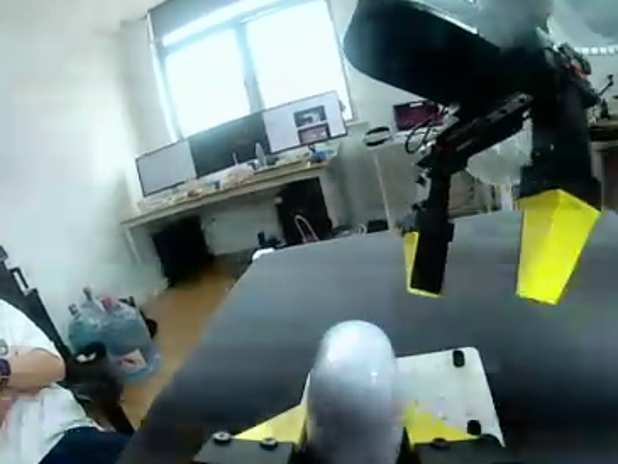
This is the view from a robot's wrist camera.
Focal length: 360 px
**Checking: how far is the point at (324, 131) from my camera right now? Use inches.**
Its depth is about 96.5 in.

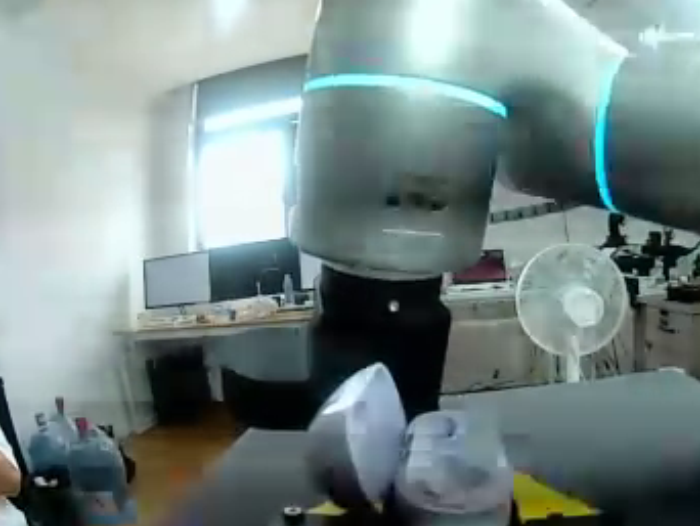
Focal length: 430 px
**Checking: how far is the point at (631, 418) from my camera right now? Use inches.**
Its depth is about 16.3 in.

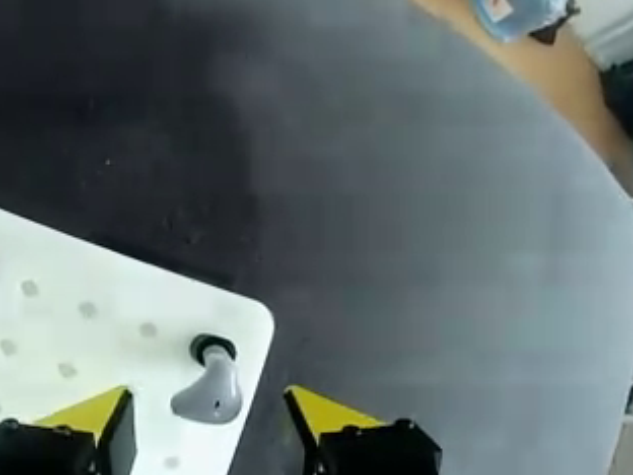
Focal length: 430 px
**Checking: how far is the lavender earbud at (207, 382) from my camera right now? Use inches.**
Its depth is about 3.9 in.

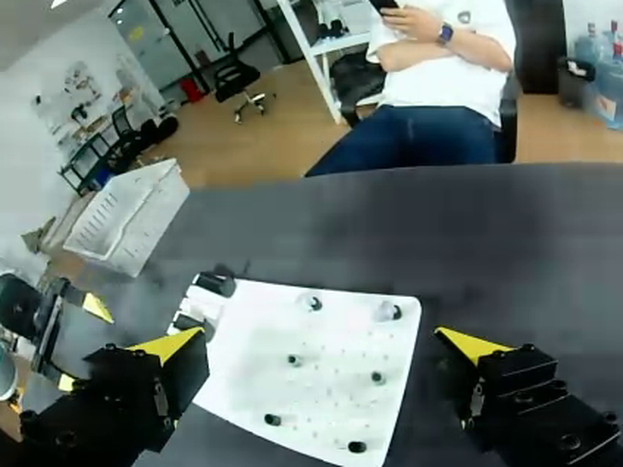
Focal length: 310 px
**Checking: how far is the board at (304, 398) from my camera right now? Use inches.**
Its depth is about 9.7 in.

